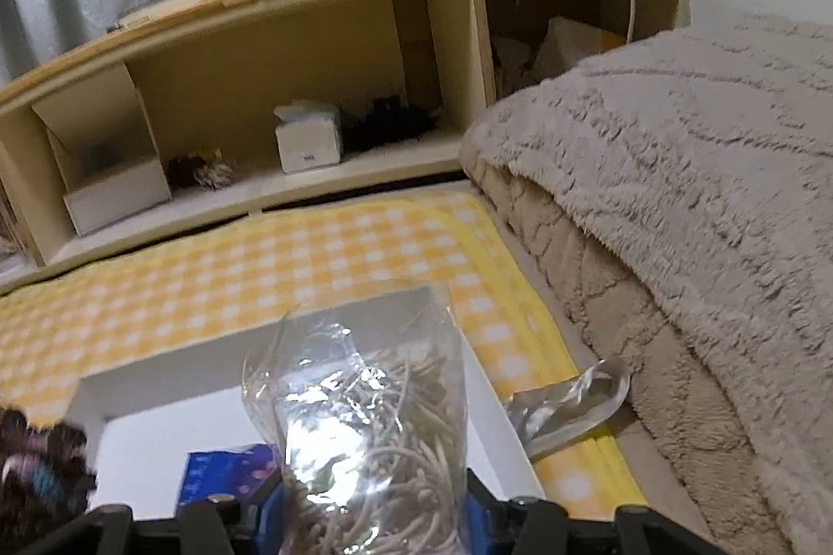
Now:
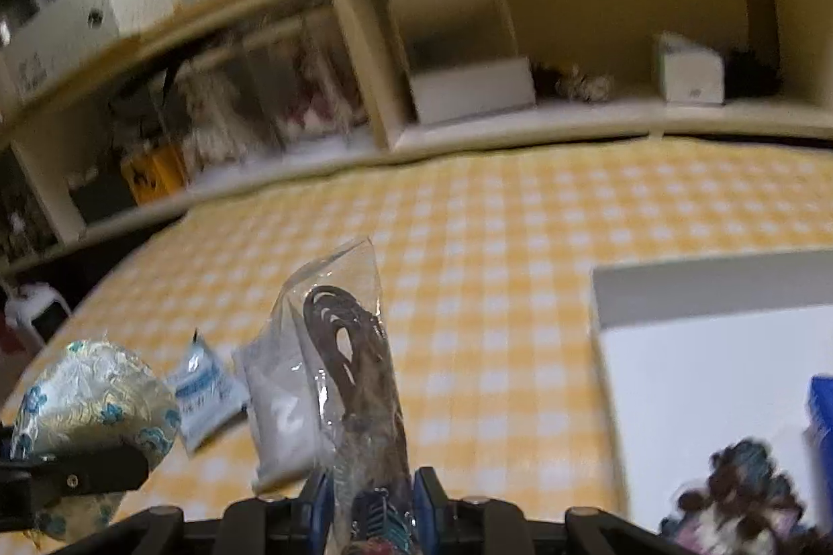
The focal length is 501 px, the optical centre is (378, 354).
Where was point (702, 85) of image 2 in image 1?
[315, 149]
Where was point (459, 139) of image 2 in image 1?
[94, 249]
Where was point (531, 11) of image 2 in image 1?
[180, 105]
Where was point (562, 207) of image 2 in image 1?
[135, 307]
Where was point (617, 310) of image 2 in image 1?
[111, 405]
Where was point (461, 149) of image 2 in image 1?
[97, 257]
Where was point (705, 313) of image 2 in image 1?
[185, 395]
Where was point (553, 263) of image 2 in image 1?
[105, 364]
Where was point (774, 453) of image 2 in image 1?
hidden
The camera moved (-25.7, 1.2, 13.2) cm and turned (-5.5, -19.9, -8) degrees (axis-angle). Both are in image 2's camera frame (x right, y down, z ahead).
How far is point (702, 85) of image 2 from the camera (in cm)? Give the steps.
Match in image 1: (315, 149)
Lens distortion: too large to triangulate
Depth ~ 50.3 cm
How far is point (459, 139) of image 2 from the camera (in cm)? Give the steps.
Match in image 1: (94, 249)
Lens distortion: too large to triangulate
Depth ~ 59.8 cm
